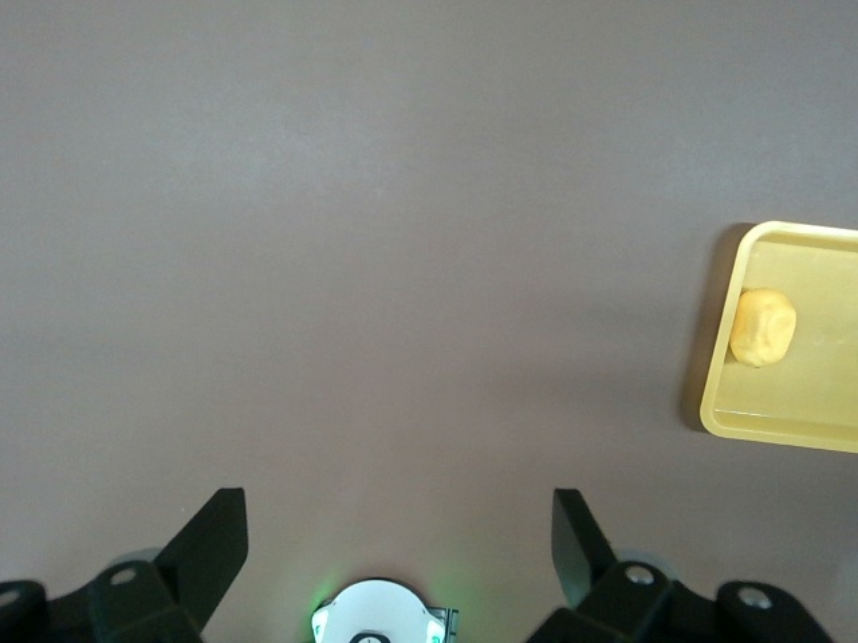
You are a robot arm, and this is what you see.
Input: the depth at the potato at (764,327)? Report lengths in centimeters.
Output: The potato at (764,327) appears at a camera distance of 57.8 cm.
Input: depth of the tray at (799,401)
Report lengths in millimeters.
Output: The tray at (799,401) is at a depth of 633 mm.
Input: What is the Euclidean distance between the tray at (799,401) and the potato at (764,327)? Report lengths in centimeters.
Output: The distance from the tray at (799,401) to the potato at (764,327) is 13.2 cm.
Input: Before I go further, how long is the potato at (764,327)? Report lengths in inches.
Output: The estimated length of the potato at (764,327) is 3.5 in.
